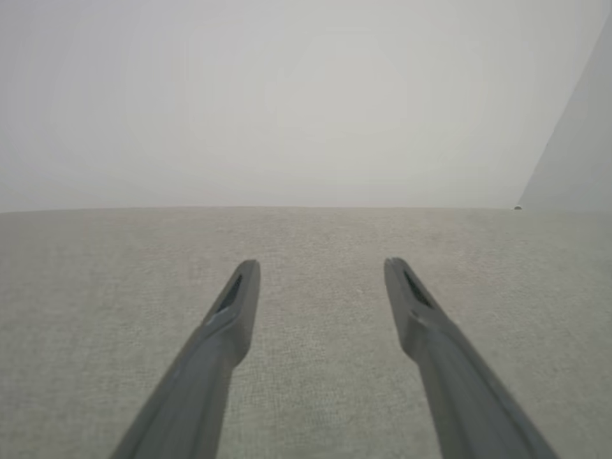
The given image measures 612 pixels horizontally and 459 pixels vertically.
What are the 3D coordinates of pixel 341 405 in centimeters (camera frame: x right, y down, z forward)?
(2.1, 10.5, 18.8)

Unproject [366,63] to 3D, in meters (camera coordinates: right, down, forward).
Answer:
(0.096, -0.269, 0.491)

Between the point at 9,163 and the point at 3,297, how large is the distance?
1.110ft

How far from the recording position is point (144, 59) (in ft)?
1.413

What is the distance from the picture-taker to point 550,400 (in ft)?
0.649

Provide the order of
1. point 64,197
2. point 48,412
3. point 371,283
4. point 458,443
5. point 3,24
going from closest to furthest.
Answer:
point 458,443, point 48,412, point 371,283, point 3,24, point 64,197

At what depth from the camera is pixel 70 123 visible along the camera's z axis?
460mm

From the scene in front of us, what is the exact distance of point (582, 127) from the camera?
62.1 centimetres

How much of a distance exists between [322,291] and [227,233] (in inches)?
5.17

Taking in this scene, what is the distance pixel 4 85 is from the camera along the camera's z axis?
16.20 inches

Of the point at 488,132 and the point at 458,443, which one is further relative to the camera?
the point at 488,132

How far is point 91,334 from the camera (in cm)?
22.1

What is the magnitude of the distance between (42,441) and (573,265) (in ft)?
1.554

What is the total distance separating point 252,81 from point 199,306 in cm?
37.0

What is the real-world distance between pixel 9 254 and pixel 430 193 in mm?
685

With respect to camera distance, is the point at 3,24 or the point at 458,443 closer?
the point at 458,443

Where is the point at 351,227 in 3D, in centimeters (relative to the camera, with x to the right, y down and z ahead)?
(5.3, -0.2, 36.5)

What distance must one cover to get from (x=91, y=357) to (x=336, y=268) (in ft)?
0.637

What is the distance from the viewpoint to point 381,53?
1.593 feet

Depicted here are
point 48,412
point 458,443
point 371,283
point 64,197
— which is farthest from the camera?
point 64,197

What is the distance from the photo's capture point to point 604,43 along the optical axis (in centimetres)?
56.6

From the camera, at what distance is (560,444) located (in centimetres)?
17.6
